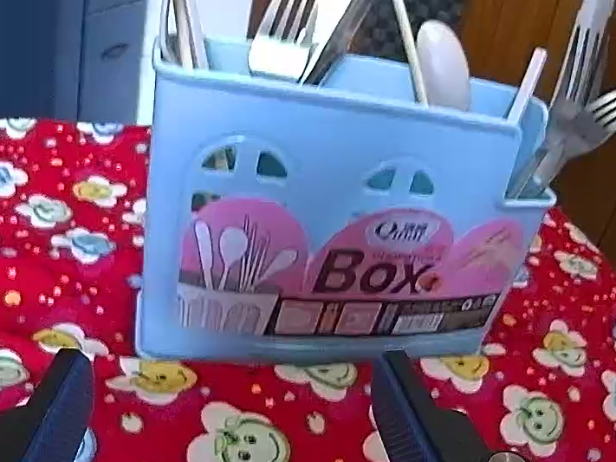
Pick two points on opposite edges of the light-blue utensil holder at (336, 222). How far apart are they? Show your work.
Physical size ≈ 14.2 cm
Edge pixels: (339, 359), (359, 57)
Size in pixels = √((359 − 339)² + (359 − 57)²) = 303 px
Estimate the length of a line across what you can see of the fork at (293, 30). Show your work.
Physical size ≈ 2.3 cm
Edge pixels: (260, 22), (312, 35)
Size in pixels = √((312 − 260)² + (35 − 22)²) = 54 px
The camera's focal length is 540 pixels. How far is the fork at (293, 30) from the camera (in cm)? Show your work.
Distance from the camera = focal length × physical size ÷ size in pixels = 540 × 2.3 ÷ 54 = 23.0 cm
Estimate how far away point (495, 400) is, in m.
0.228
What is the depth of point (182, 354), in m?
0.241
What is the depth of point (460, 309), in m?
0.245
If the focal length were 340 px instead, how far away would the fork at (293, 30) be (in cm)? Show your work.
Distance from the camera = focal length × physical size ÷ size in pixels = 340 × 2.3 ÷ 54 = 14.5 cm
